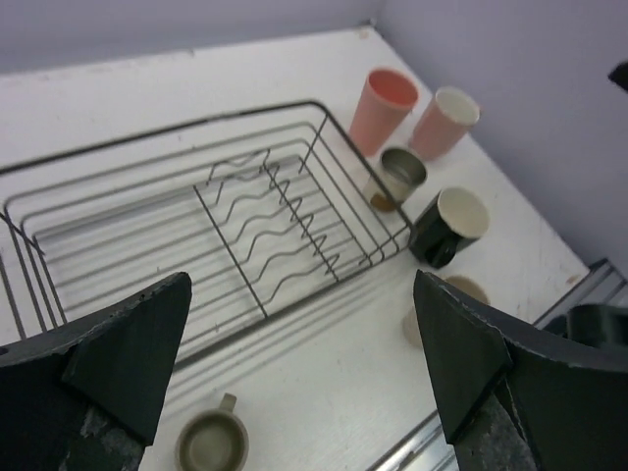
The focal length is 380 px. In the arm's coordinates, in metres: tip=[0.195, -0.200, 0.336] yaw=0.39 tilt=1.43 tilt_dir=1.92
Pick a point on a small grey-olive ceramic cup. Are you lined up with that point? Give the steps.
Small grey-olive ceramic cup: at (212, 444)
Where the gripper would land if it went straight down: (231, 416)
Error right in the picture ≈ -0.014 m
Error up in the picture ≈ -0.023 m
Picture right, in the arm's axes = (cos(yaw), sin(yaw)) = (cos(0.39), sin(0.39)) = (0.925, 0.380)
Picture up, in the arm's axes = (-sin(yaw), cos(yaw)) = (-0.380, 0.925)
Move = error right × picture right + error up × picture up = -0.014 × (0.925, 0.380) + (-0.023) × (-0.380, 0.925) = (-0.004, -0.027) m
Target = tip + move = (0.195, -0.200) + (-0.004, -0.027) = (0.191, -0.227) m
Length of the move = √((-0.004)² + (-0.027)²) = 0.027 m
Lined up (within 0.02 m)? 0.027 ≥ 0.02, so no
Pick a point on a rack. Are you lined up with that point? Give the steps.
Rack: at (242, 200)
Where the gripper would land if it went straight down: (231, 416)
Error right in the picture ≈ -0.018 m, ignoring height (the point only appears right of the landing spot because of the viewpoint)
Error up in the picture ≈ 0.286 m
Picture right, in the arm's axes = (cos(yaw), sin(yaw)) = (cos(0.39), sin(0.39)) = (0.925, 0.380)
Picture up, in the arm's axes = (-sin(yaw), cos(yaw)) = (-0.380, 0.925)
Move = error right × picture right + error up × picture up = -0.018 × (0.925, 0.380) + 0.286 × (-0.380, 0.925) = (-0.125, 0.258) m
Target = tip + move = (0.195, -0.200) + (-0.125, 0.258) = (0.070, 0.058) m
Length of the move = √((-0.125)² + 0.258²) = 0.287 m
Lined up (within 0.02 m)? 0.287 ≥ 0.02, so no
